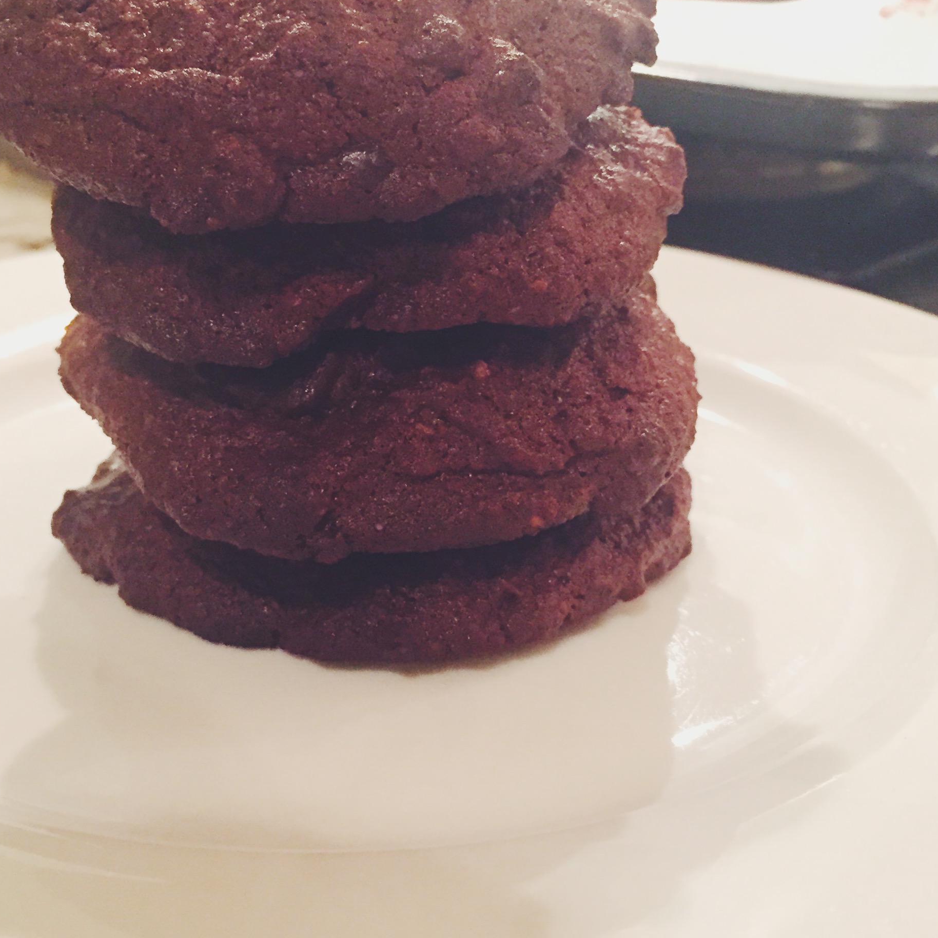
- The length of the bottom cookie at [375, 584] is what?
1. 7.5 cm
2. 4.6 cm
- 1
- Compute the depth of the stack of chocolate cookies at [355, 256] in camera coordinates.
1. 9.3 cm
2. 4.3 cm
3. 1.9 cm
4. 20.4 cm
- 4
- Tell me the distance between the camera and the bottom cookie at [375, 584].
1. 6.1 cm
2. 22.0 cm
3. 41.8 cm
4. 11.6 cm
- 2
